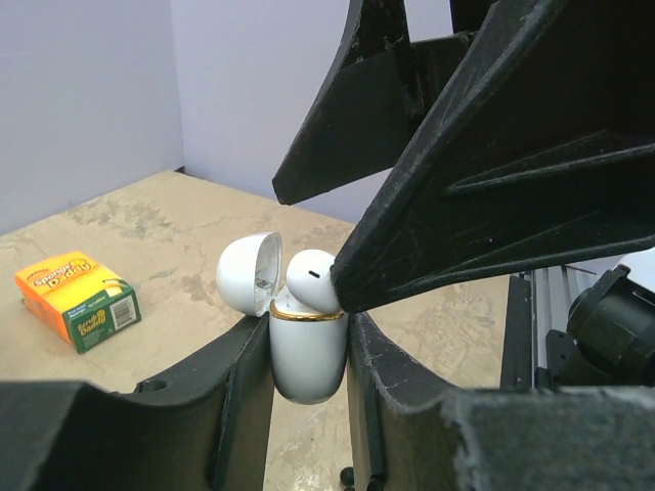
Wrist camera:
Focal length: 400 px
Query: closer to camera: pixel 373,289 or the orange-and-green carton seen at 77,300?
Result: pixel 373,289
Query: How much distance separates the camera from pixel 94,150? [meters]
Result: 0.676 m
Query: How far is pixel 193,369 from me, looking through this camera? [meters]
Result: 0.084 m
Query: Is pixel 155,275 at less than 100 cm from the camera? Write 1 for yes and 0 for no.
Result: 1
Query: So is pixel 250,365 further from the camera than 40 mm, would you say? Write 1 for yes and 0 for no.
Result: 1
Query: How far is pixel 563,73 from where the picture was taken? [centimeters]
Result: 8.2 cm
